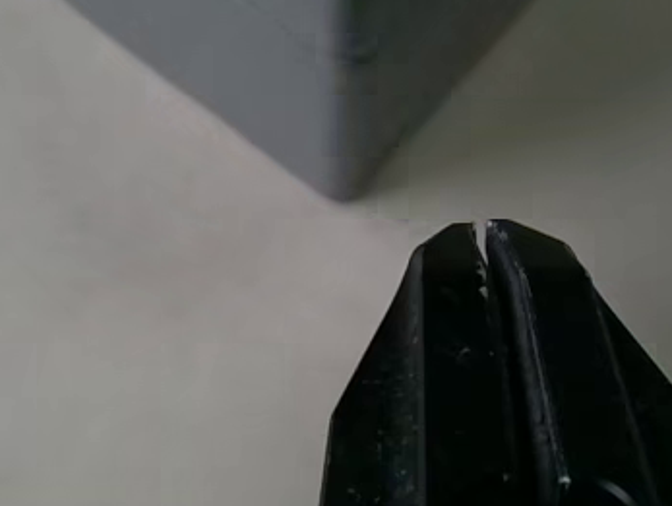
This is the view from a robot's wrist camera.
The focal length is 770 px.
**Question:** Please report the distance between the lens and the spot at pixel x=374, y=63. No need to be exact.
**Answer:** 0.10 metres

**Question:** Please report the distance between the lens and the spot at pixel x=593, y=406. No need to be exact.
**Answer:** 0.06 metres

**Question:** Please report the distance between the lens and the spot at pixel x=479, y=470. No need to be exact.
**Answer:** 0.06 metres

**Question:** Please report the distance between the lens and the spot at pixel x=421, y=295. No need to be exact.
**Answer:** 0.08 metres

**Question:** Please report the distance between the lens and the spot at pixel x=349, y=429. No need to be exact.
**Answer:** 0.07 metres

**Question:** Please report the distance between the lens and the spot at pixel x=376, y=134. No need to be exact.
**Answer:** 0.12 metres

